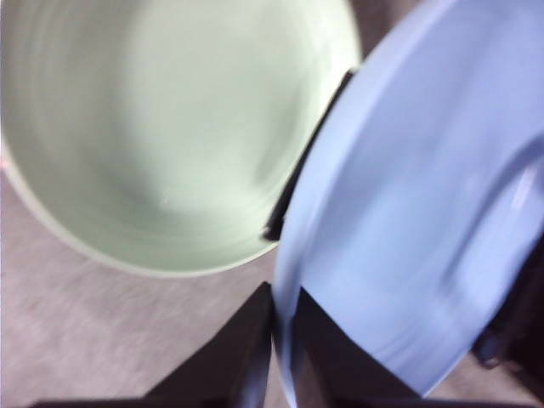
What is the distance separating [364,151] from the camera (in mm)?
121

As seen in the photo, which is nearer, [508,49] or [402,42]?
[402,42]

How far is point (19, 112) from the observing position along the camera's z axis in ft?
0.528

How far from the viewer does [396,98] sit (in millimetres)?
114

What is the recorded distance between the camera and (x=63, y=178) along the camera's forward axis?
183 millimetres

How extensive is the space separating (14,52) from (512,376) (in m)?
0.306

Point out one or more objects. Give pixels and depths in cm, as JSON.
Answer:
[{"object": "green plate", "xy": [170, 127], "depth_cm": 21.2}, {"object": "blue plate", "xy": [408, 213], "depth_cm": 16.0}]

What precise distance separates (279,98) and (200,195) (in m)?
0.077

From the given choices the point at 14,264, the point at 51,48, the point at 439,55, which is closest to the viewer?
the point at 439,55

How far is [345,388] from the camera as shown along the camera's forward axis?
0.224 ft

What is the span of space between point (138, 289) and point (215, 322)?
6.7 centimetres

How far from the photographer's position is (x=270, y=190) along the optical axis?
0.249m

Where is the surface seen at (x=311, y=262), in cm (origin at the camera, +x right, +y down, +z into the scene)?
(1.1, 2.1, 13.3)

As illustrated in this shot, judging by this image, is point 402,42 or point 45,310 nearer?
point 402,42

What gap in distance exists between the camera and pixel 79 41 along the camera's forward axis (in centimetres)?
17.2

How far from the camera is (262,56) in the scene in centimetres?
22.2

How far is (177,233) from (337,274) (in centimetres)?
11.6

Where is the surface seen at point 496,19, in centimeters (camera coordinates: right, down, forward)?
(6.6, -5.6, 11.6)
